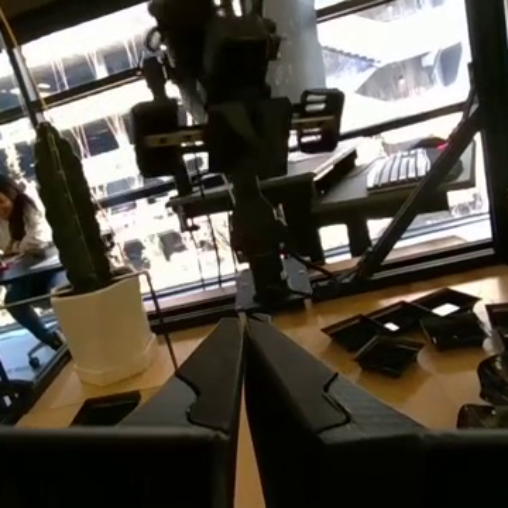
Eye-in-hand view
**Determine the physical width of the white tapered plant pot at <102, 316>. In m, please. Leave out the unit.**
0.12

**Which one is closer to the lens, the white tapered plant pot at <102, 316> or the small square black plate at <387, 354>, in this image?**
small square black plate

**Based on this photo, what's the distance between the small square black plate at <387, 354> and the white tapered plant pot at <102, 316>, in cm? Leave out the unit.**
37

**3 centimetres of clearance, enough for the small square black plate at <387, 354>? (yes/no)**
no

